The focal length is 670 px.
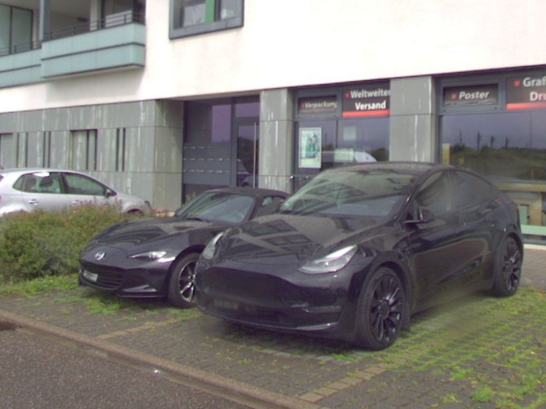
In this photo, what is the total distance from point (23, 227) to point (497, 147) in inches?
402

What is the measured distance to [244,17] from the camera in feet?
52.1

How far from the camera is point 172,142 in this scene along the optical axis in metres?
18.8

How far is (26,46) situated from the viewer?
27133 millimetres

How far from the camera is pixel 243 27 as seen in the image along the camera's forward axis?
628 inches

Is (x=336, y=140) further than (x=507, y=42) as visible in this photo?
Yes

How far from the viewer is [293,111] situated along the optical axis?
1523 centimetres

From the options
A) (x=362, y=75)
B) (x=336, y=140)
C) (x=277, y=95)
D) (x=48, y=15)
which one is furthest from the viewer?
(x=48, y=15)

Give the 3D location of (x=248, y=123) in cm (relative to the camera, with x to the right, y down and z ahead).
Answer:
(-64, -209, 1753)

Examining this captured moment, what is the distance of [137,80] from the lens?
61.6 feet

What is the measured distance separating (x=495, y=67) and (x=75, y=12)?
67.8ft

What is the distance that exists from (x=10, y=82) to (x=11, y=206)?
14326 mm

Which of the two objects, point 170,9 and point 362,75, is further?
point 170,9

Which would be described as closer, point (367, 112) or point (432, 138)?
point (432, 138)

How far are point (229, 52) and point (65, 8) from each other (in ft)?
44.2

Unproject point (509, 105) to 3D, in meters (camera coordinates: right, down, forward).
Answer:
(4.26, -1.73, 11.93)

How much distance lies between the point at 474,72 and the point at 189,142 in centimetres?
915

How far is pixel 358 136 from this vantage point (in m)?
14.7

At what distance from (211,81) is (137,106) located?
10.2 ft

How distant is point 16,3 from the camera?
26.2 meters

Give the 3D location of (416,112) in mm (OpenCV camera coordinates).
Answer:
(2793, -1754, 12928)

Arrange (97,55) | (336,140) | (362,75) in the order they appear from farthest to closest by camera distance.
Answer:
(97,55), (336,140), (362,75)

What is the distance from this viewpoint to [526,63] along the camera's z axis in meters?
11.6
